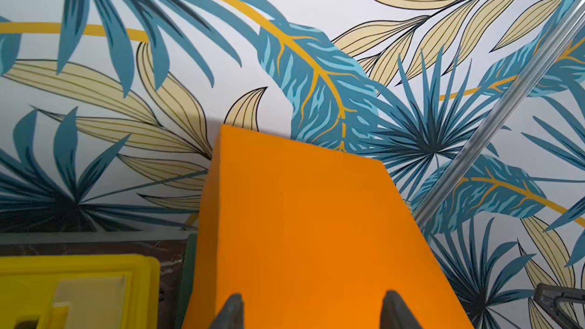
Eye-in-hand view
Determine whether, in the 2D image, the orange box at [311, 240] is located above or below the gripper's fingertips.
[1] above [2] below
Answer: 1
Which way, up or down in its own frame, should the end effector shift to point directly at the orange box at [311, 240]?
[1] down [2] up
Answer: 1
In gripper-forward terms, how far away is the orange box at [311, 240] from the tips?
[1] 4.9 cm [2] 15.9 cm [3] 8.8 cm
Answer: 2
